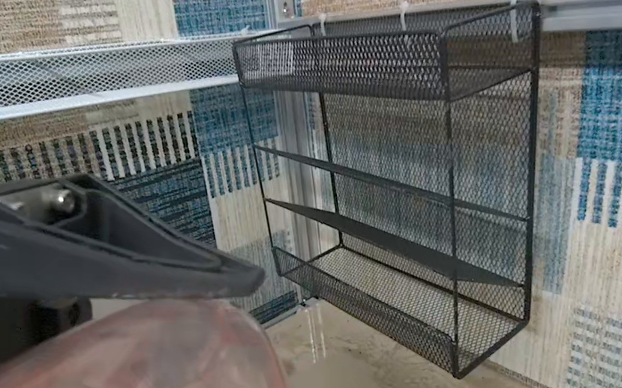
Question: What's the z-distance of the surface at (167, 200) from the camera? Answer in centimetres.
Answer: Estimated at 72.0 cm.

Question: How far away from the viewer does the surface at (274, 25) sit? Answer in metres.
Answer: That's 0.775 m.

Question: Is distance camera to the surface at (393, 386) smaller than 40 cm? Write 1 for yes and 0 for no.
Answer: 0

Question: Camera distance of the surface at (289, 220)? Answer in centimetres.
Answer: 84.0 cm or so.

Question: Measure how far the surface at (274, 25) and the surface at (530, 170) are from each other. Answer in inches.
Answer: The distance is about 17.3 in.

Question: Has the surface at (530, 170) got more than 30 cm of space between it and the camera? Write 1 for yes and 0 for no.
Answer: 1

